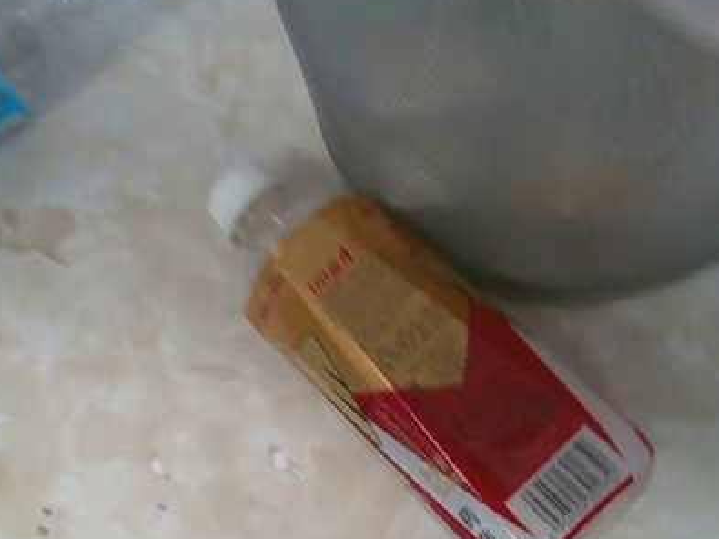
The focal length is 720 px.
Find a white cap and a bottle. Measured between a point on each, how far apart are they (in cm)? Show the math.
White cap: at (241, 186), depth ~ 27.4 cm
Bottle: at (516, 454), depth ~ 21.6 cm
Offset across the image ~ 12.9 cm
Depth offset = 27.4 - 21.6 = 5.8 cm
Total distance = sqrt(offset across the image**2 + depth offset**2) = sqrt(12.9**2 + 5.8**2) = 14.1 cm
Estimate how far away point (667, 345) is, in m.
0.28
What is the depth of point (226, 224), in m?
0.28
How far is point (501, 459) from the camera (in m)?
0.22
